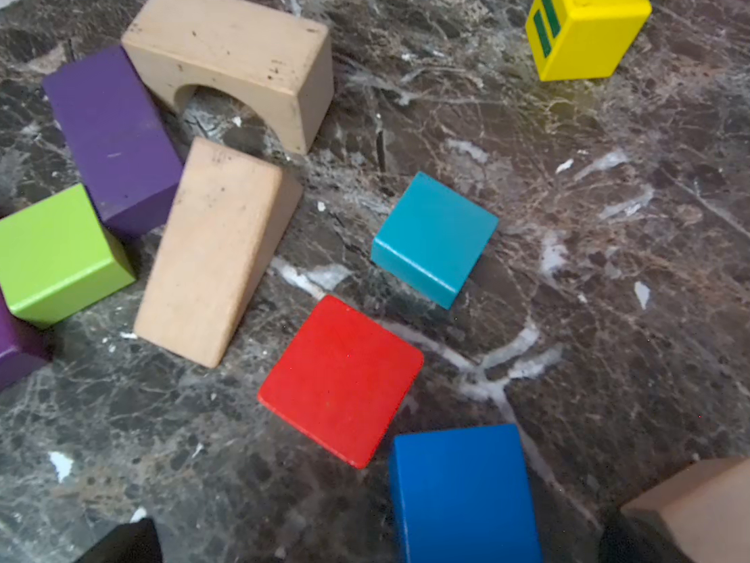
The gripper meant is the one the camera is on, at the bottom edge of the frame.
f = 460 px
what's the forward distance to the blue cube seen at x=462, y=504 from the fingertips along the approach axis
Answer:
0.7 cm.
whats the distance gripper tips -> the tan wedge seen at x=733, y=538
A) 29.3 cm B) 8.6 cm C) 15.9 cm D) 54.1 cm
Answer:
B
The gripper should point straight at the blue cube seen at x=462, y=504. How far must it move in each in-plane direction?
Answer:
Right 1.9 cm; up 0.4 cm.
